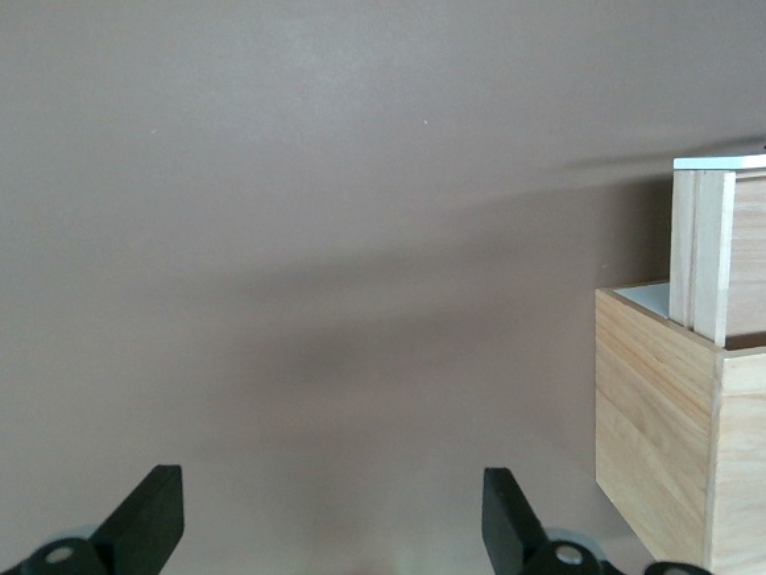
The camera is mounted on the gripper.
Q: Side of the box near (688, 408) with respect to the end effector: left or right? Reply in plain English.
A: Going by the photo, right.
Q: Where along the depth axis is the box near (688, 408), counting from the camera? Roughly is fine. Reply in plain English.
A: I'd estimate 0.43 m.
